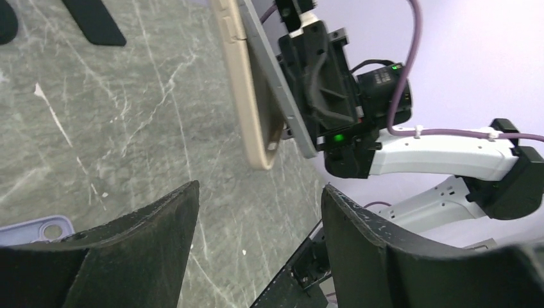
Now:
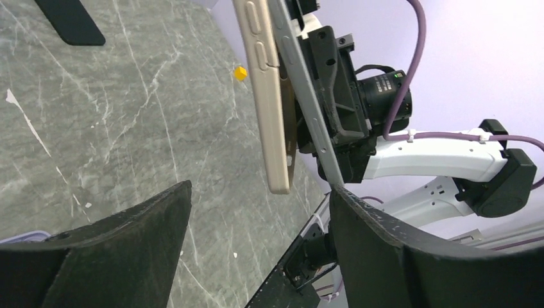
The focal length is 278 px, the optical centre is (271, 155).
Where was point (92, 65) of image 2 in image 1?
[113, 64]
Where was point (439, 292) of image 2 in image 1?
on the gripper
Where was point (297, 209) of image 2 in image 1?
[307, 212]
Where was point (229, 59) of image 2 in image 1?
hidden
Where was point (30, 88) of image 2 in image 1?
[56, 83]
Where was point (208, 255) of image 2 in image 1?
[217, 250]
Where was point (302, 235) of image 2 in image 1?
[311, 238]
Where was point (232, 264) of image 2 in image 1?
[241, 261]
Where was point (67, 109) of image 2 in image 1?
[88, 104]
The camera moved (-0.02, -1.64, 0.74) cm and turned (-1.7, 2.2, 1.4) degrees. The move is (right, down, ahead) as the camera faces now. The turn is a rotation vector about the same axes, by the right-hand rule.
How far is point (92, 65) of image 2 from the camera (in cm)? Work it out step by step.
In image 1: (113, 64)
Lens distortion: small
Corrected for the turn = (113, 64) rotated by (1.7, -2.2, -1.4) degrees = (94, 57)
Shift in y = 57 - 65 = -8 px, too small to triangulate
Depth by eye ≈ 45.3 cm
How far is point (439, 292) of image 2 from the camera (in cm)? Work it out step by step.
In image 1: it moves with the camera, so can't triangulate
Depth by eye ≈ 5.6 cm
